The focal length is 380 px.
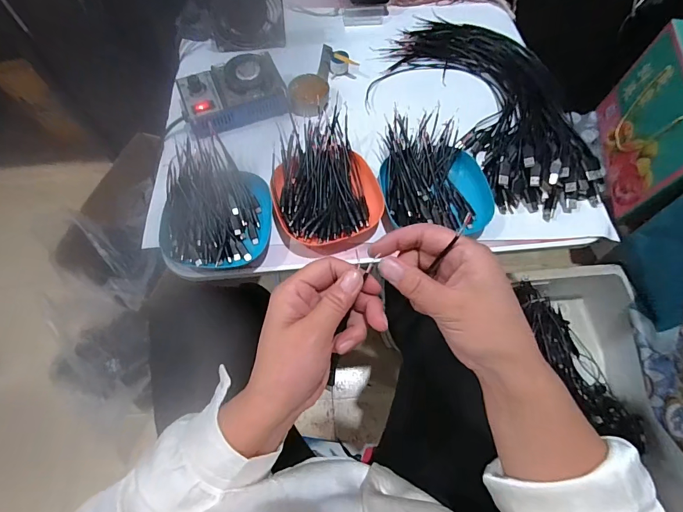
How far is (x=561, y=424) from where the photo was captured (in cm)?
28.2

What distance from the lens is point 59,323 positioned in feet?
2.249

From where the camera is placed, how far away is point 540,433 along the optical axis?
0.942 ft

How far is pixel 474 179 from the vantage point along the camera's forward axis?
1.733ft

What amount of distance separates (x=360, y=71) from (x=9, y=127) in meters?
1.120

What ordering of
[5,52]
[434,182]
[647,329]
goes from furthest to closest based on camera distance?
[5,52] > [647,329] > [434,182]

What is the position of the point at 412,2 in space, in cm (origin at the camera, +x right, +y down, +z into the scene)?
(13.3, -48.8, 72.6)

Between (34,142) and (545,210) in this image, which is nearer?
(545,210)

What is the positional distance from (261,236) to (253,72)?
25.5 centimetres

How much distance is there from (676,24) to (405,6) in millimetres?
526

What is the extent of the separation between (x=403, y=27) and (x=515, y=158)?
307 millimetres

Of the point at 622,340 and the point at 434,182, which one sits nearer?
the point at 434,182

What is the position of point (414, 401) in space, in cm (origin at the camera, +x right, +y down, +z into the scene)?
(8.4, 17.3, 47.4)

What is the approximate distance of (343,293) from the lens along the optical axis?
0.933 ft

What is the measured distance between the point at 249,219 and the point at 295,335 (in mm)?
265

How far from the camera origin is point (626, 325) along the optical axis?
0.868 meters

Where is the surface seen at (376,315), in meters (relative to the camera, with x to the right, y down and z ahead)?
(0.025, 0.044, 0.291)

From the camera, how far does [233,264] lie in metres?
0.472

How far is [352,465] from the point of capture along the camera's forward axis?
358 millimetres

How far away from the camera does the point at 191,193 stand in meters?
0.486

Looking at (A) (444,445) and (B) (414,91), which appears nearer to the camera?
(A) (444,445)

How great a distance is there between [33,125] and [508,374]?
1.406 meters

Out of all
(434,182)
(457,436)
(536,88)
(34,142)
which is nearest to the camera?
(457,436)
